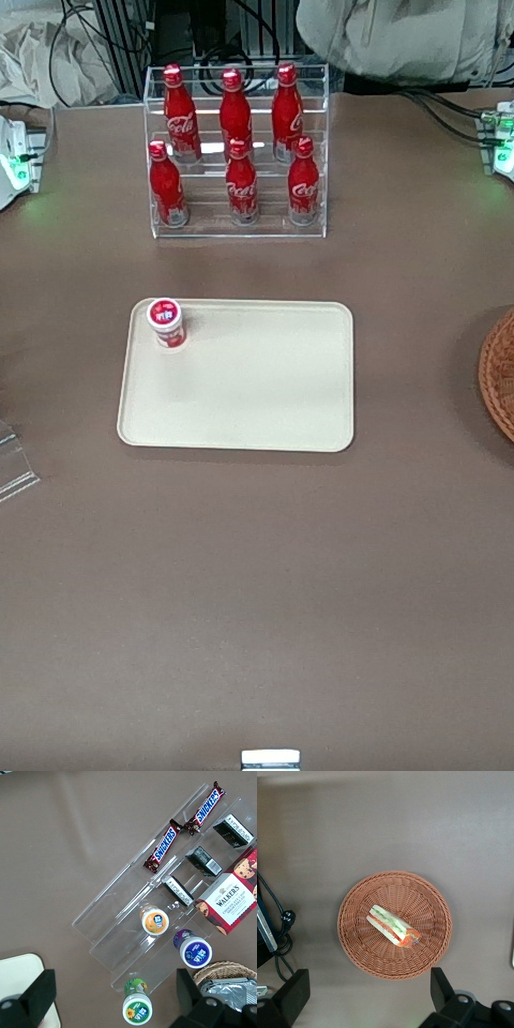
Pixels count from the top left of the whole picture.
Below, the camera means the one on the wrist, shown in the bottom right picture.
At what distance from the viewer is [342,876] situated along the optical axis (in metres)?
0.577

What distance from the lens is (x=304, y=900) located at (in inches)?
23.57

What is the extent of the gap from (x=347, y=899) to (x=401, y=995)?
349 mm

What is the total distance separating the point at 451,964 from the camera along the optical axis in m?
0.604

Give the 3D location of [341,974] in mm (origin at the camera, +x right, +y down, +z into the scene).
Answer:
(-134, 228, 636)

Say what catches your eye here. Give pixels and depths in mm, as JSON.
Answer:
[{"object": "sandwich", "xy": [392, 926], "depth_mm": 489}, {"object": "basket", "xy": [354, 948], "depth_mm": 574}]

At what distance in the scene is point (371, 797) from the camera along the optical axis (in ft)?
1.751

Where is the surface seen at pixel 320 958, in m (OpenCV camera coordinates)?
(-0.194, 0.178, 0.631)

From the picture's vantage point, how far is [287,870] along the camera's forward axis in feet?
1.924

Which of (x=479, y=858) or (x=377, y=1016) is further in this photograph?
(x=377, y=1016)

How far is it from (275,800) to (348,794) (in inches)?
7.53

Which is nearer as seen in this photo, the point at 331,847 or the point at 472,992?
the point at 331,847

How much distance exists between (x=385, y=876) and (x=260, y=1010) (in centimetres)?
43.3

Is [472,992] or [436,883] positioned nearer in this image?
[436,883]

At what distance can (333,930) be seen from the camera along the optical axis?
61.0cm

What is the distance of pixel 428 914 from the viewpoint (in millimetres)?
565

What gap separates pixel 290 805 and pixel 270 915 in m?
0.309

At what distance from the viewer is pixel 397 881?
1.762 ft
